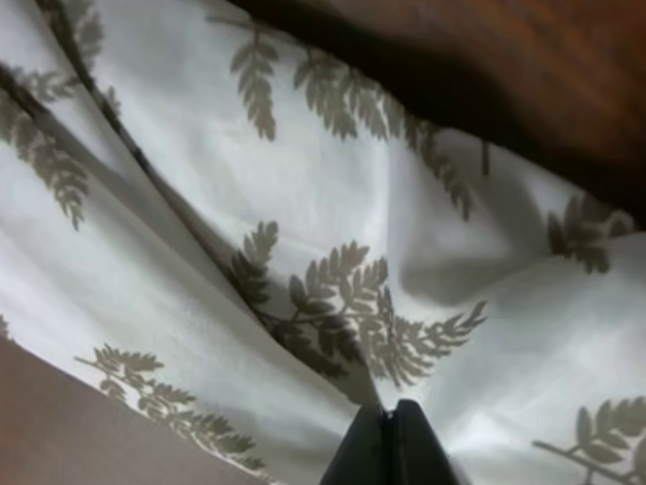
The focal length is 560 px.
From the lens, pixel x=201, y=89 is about 14.2 centimeters away.
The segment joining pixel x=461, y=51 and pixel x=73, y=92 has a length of 9.9 centimeters.
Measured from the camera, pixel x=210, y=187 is 15.3 centimeters away.
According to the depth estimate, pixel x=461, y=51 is 13.6 centimeters from the camera.
